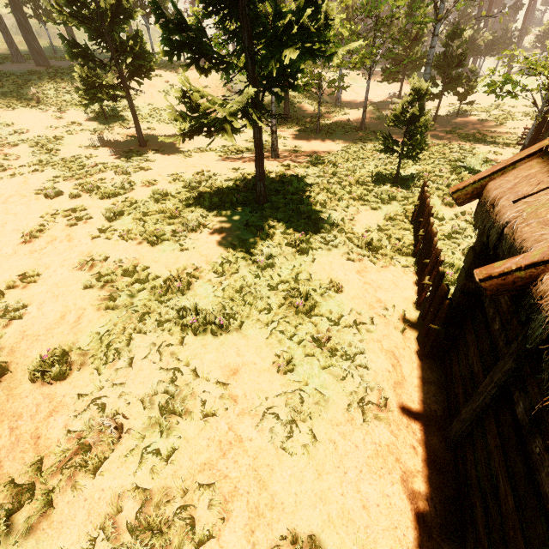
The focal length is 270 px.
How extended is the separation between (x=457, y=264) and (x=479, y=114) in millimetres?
25769

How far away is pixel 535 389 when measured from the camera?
2.66 m

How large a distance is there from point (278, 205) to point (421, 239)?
442 centimetres

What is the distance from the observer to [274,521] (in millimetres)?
3443

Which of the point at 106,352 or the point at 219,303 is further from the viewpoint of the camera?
the point at 219,303

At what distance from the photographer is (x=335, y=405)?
4578mm

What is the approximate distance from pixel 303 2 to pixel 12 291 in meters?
8.92

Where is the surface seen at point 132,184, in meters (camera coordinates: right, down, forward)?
(-5.62, -3.55, 10.87)

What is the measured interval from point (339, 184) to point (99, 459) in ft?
34.5

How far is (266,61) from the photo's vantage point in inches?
239

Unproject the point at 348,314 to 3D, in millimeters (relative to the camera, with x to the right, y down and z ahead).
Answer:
(1650, 887, 6105)

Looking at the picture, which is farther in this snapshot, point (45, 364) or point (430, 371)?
point (430, 371)

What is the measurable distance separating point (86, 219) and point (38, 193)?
394cm

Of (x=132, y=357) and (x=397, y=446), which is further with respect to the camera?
(x=132, y=357)

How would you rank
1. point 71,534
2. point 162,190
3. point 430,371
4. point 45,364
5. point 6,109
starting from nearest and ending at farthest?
point 71,534 → point 45,364 → point 430,371 → point 162,190 → point 6,109

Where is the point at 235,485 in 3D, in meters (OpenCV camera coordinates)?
(-0.52, 2.84, 3.69)

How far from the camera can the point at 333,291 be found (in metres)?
6.62

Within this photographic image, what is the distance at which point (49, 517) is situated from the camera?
3.38m

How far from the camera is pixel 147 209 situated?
917 cm

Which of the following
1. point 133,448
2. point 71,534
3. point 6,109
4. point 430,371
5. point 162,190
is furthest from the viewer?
point 6,109

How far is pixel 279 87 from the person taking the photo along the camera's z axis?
7.68m

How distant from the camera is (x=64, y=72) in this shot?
2098 cm

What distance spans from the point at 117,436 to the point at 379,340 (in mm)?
4817
